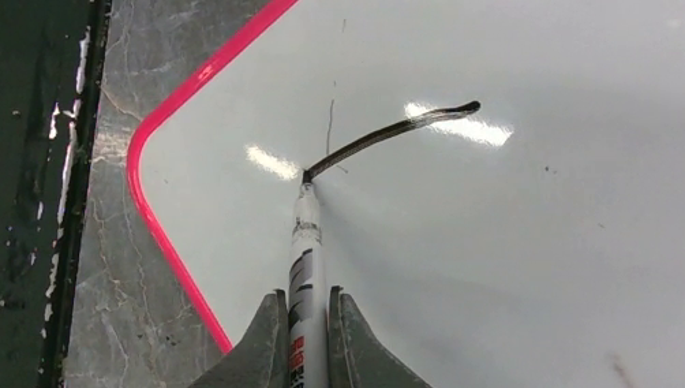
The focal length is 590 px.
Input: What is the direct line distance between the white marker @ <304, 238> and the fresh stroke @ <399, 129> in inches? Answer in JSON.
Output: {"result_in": 1.8}
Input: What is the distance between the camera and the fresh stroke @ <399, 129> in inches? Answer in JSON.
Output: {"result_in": 7.0}
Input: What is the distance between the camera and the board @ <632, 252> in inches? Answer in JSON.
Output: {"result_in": 6.3}
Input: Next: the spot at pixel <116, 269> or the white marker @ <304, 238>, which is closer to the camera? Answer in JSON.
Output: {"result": "white marker @ <304, 238>"}
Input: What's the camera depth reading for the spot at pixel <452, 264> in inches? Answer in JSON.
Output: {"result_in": 7.1}
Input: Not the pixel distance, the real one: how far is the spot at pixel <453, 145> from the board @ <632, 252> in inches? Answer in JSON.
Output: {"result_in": 2.2}
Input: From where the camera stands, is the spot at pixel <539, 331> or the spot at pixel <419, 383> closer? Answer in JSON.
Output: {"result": "spot at pixel <419, 383>"}
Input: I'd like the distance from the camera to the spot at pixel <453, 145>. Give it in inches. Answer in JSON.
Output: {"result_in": 6.8}
